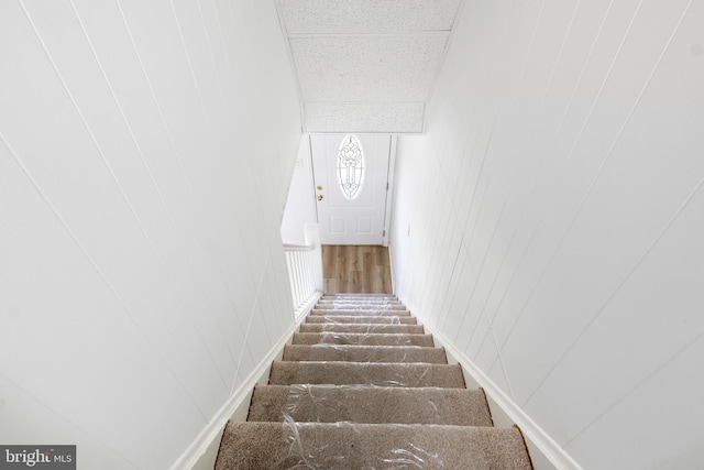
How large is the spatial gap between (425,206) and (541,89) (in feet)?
5.52

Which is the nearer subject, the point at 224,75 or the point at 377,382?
the point at 224,75

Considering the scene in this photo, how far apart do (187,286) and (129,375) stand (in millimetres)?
233

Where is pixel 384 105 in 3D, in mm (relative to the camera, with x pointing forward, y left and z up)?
(2621, -280, 1121)

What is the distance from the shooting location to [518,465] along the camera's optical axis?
917mm

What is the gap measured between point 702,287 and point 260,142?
1376 millimetres

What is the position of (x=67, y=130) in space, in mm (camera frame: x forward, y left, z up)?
(415, 389, 143)

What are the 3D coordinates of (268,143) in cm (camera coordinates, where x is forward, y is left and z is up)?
(151, 41, 45)

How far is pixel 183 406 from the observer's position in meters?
0.78

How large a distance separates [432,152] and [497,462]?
1.95 metres

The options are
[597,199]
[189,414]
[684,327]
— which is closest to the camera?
[684,327]

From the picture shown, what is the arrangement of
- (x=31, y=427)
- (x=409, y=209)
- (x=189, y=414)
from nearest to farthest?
(x=31, y=427)
(x=189, y=414)
(x=409, y=209)

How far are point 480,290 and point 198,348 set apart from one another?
110cm

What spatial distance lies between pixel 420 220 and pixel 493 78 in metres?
1.58

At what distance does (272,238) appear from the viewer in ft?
5.03

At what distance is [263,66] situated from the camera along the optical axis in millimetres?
1384

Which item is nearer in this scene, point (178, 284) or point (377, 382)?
point (178, 284)

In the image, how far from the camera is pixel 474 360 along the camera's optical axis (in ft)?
4.56

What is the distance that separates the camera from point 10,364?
0.37 metres

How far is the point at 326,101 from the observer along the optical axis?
2572 millimetres

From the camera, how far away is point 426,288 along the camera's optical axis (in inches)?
96.4

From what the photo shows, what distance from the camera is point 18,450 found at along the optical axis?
404mm

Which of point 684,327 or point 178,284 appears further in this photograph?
point 178,284
